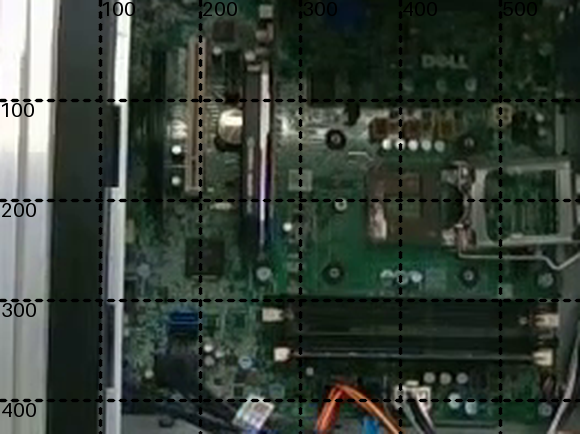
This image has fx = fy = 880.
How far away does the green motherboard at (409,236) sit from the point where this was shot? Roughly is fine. 49 cm
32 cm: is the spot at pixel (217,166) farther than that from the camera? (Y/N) Y
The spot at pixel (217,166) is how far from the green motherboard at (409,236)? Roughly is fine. 11 cm
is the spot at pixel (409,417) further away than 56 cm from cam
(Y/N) N
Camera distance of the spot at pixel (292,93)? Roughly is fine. 50 cm
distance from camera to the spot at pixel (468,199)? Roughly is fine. 49 cm
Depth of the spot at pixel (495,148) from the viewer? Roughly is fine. 50 cm
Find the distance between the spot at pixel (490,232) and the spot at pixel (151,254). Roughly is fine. 19 cm
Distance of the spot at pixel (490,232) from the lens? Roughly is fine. 49 cm
